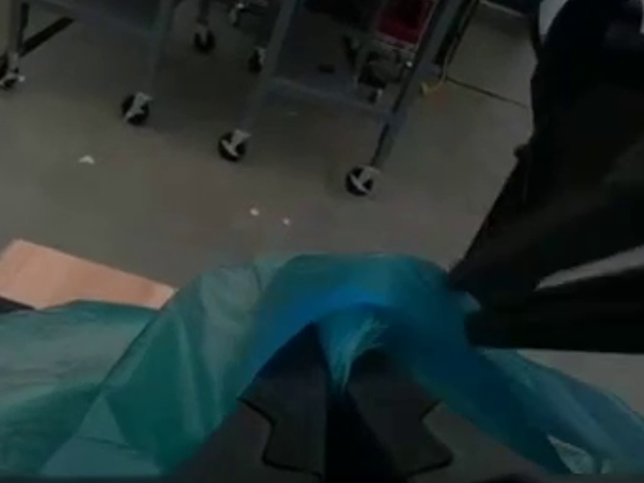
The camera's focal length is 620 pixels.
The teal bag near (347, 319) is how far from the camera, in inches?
Roughly 4.0 in
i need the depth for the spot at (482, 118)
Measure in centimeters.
Roughly 400.6 cm
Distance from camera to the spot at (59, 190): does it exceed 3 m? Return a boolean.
False
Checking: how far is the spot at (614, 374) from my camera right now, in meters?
Roughly 2.301 m
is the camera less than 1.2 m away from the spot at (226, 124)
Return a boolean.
False
